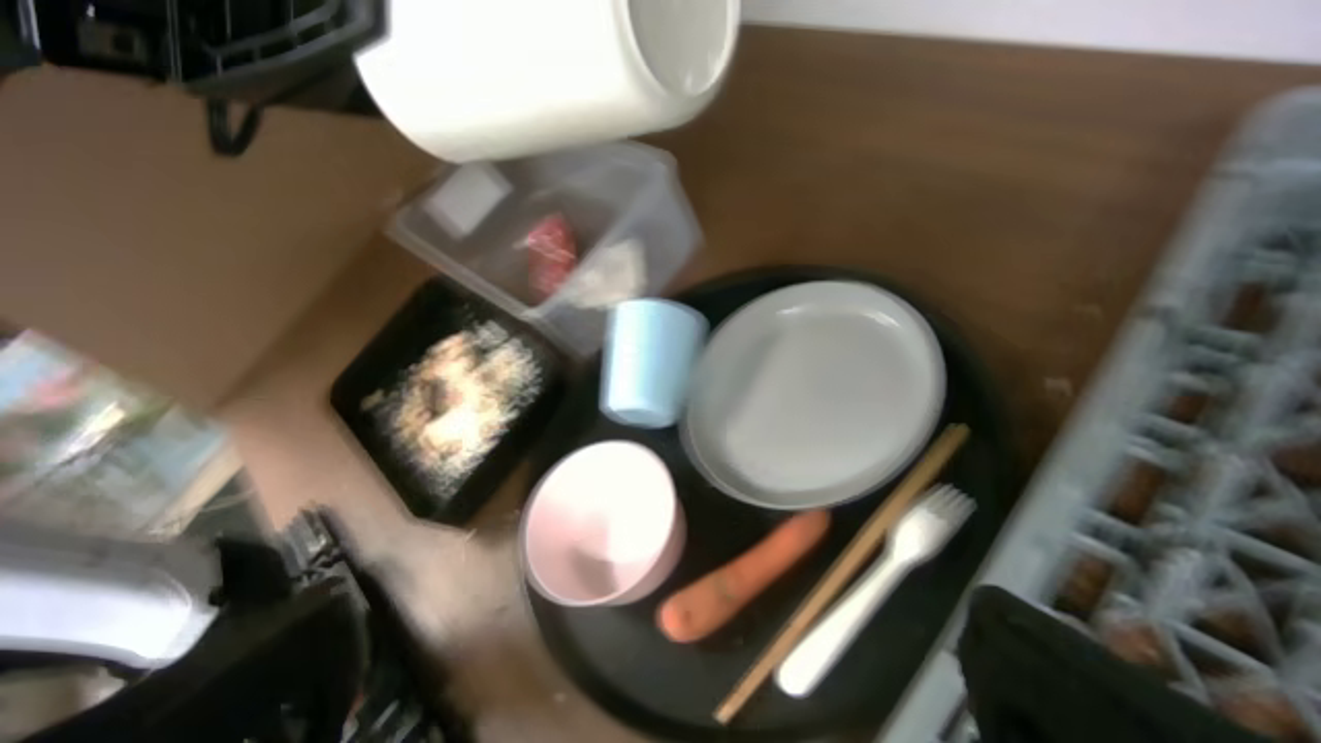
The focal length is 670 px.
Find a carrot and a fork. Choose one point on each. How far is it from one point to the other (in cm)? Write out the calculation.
Carrot: pixel (694, 611), depth ≈ 42.3 cm
Fork: pixel (933, 519), depth ≈ 40.4 cm
Difference across the image ≈ 15.7 cm
Depth difference = 42.3 - 40.4 = 1.9 cm
Distance = √(difference across the image² + depth difference²) = √(15.7² + 1.9²) = 15.8 cm
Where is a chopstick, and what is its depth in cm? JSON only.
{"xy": [952, 440], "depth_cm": 43.0}
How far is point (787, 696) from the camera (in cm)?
39.7
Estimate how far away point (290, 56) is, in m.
0.176
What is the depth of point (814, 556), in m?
0.435
